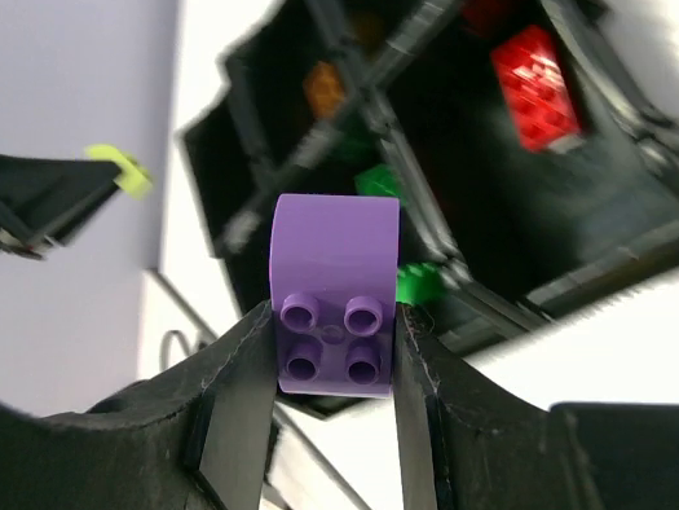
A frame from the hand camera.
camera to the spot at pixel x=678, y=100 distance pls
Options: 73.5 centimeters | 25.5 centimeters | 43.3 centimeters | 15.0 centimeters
25.5 centimeters
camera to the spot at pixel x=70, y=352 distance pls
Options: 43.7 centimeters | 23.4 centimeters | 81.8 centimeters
81.8 centimeters
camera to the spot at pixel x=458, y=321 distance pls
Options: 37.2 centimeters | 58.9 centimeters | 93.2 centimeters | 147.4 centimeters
37.2 centimeters
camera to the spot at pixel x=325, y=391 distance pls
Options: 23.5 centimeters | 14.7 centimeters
14.7 centimeters
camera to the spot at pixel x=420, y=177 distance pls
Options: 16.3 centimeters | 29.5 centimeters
29.5 centimeters
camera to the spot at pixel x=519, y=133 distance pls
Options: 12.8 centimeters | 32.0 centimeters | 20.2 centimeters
32.0 centimeters
